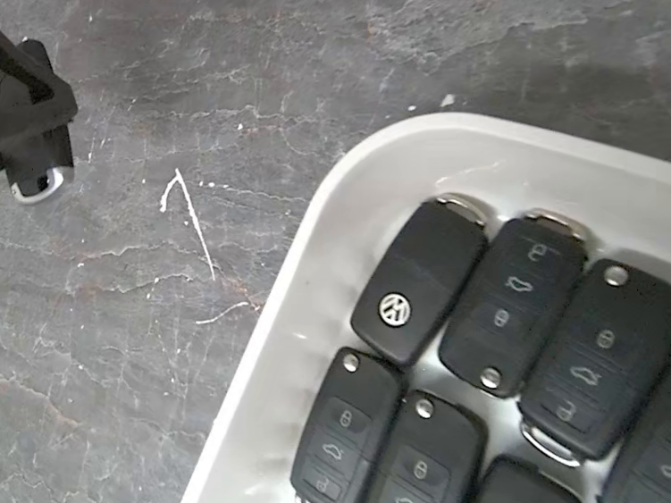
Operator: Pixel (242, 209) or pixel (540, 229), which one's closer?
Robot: Pixel (540, 229)
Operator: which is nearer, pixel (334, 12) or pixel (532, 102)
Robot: Pixel (532, 102)
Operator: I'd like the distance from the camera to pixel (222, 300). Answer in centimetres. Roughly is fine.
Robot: Approximately 31 centimeters
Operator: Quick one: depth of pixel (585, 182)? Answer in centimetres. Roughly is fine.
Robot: Approximately 22 centimeters
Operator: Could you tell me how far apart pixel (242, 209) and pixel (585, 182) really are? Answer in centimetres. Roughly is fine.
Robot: Approximately 17 centimeters
